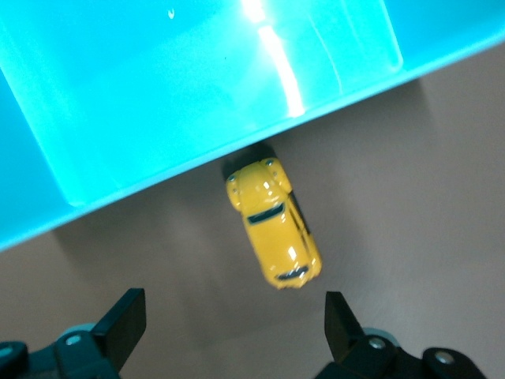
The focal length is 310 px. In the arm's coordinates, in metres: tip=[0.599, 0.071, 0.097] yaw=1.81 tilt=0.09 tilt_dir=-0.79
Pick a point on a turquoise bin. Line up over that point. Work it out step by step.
Turquoise bin: at (125, 94)
Where the gripper would land: (252, 249)
Gap right in the picture ≈ -0.103 m
Gap up in the picture ≈ 0.132 m
Picture right, in the arm's axes = (cos(yaw), sin(yaw)) = (cos(1.81), sin(1.81)) = (-0.237, 0.972)
Picture up, in the arm's axes = (-sin(yaw), cos(yaw)) = (-0.972, -0.237)
Move = gap right × picture right + gap up × picture up = -0.103 × (-0.237, 0.972) + 0.132 × (-0.972, -0.237) = (-0.104, -0.131) m
Target = tip + move = (0.599, 0.071) + (-0.104, -0.131) = (0.495, -0.060) m
Distance to move = √((-0.104)² + (-0.131)²) = 0.167 m
Lined up before the move (within 0.02 m)? 0.167 ≥ 0.02, so no
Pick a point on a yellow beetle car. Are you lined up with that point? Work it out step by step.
Yellow beetle car: at (258, 189)
Where the gripper would land: (252, 249)
Gap right in the picture ≈ 0.008 m
Gap up in the picture ≈ 0.055 m
Picture right, in the arm's axes = (cos(yaw), sin(yaw)) = (cos(1.81), sin(1.81)) = (-0.237, 0.972)
Picture up, in the arm's axes = (-sin(yaw), cos(yaw)) = (-0.972, -0.237)
Move = gap right × picture right + gap up × picture up = 0.008 × (-0.237, 0.972) + 0.055 × (-0.972, -0.237) = (-0.055, -0.005) m
Target = tip + move = (0.599, 0.071) + (-0.055, -0.005) = (0.544, 0.066) m
Distance to move = √((-0.055)² + (-0.005)²) = 0.055 m
Lined up (within 0.02 m)? 0.055 ≥ 0.02, so no
